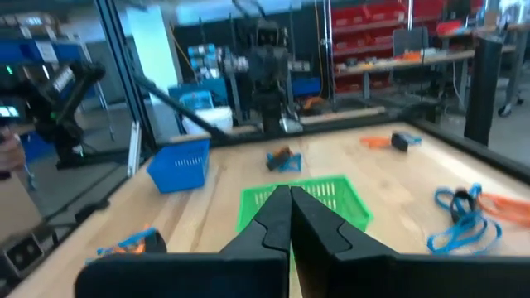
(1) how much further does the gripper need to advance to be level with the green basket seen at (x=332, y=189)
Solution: About 246 mm
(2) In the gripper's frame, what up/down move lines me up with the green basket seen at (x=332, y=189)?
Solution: Down by 134 mm
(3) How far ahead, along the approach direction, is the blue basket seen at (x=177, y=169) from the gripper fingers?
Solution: About 371 mm
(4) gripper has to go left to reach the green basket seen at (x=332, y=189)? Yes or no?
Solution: No
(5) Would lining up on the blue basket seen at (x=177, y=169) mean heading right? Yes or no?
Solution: No
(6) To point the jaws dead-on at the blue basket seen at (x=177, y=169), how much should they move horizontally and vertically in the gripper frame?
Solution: Left by 183 mm, then down by 159 mm
